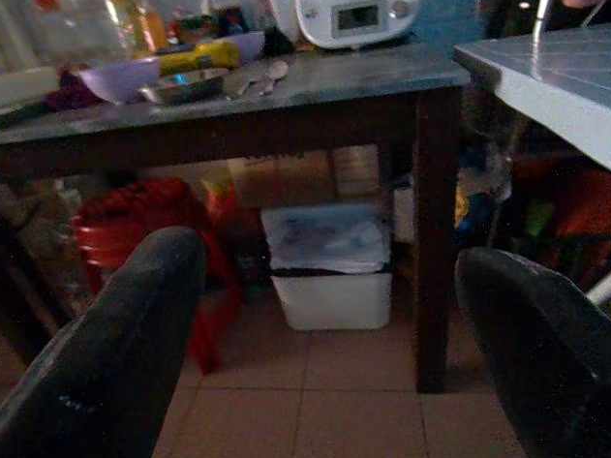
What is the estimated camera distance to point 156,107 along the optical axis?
625 mm

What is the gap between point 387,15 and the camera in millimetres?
834

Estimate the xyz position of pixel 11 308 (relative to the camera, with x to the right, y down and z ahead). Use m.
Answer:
(-0.712, 0.192, 0.944)

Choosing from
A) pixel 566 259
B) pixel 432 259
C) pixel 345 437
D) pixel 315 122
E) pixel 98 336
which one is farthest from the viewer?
pixel 566 259

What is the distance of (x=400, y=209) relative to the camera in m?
1.05

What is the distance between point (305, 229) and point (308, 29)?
1.665ft

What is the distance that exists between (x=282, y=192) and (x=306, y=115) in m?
0.58

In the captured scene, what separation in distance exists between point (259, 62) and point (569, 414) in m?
1.02

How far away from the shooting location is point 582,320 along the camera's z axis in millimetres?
64

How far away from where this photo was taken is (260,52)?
102.2 cm

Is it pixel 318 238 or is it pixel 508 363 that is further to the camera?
pixel 318 238

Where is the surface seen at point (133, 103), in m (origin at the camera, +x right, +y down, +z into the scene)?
(-0.309, -0.226, 0.703)

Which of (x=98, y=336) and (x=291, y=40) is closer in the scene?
(x=98, y=336)

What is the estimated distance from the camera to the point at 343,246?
101.1 centimetres

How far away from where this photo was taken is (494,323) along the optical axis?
8.4 cm

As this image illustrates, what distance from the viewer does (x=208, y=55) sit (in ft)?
2.86

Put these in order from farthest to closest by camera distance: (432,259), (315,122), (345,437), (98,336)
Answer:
1. (345,437)
2. (432,259)
3. (315,122)
4. (98,336)

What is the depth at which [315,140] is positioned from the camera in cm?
60.6

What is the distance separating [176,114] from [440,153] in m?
0.40

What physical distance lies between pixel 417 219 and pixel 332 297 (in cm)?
44.7

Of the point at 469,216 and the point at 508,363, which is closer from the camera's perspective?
the point at 508,363

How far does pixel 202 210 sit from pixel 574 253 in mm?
962

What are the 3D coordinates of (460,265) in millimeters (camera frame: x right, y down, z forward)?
(41, 10, 101)
